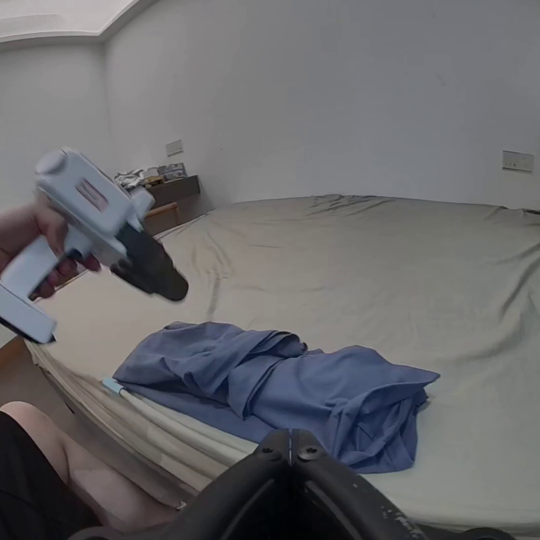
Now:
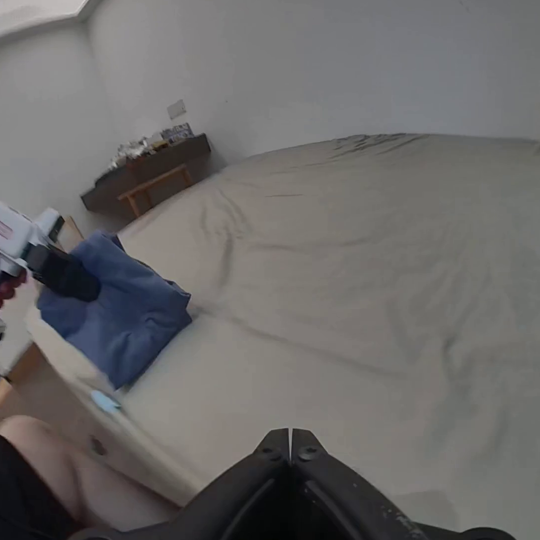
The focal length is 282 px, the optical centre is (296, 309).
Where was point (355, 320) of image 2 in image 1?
hidden
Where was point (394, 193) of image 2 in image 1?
[352, 253]
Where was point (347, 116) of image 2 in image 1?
[326, 176]
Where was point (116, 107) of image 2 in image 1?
[120, 133]
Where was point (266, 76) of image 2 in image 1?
[260, 130]
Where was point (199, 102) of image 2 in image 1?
[197, 144]
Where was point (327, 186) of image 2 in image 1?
[300, 241]
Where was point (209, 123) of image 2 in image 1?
[201, 166]
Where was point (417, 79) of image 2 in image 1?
[392, 147]
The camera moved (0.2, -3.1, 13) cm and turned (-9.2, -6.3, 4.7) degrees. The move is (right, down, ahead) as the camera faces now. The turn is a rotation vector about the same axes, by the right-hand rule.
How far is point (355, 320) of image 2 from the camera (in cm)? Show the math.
Match in image 1: hidden, so can't triangulate
Depth by eye ≈ 29.8 cm
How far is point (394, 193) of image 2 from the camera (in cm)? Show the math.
Match in image 1: (352, 253)
Lens distortion: too large to triangulate
Depth by eye ≈ 53.5 cm
